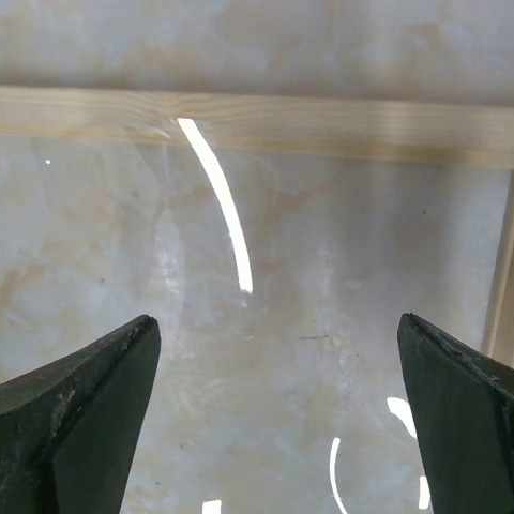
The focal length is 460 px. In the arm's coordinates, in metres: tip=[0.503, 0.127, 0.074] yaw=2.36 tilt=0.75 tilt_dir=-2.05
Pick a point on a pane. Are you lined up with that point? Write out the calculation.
Pane: at (67, 232)
Where the gripper would land if it went straight down: (310, 291)
Offset right in the picture ≈ -0.118 m
Offset up in the picture ≈ 0.021 m
Picture right, in the arm's axes = (cos(yaw), sin(yaw)) = (cos(2.36), sin(2.36)) = (-0.710, 0.704)
Picture up, in the arm's axes = (-sin(yaw), cos(yaw)) = (-0.704, -0.710)
Move = offset right * picture right + offset up * picture up = -0.118 * (-0.710, 0.704) + 0.021 * (-0.704, -0.710) = (0.069, -0.098) m
New position = tip + move = (0.503, 0.127) + (0.069, -0.098) = (0.572, 0.029) m
Length of the move = sqrt(0.069^2 + (-0.098)^2) = 0.120 m
Lined up (within 0.02 m)? 0.120 >= 0.02, so no
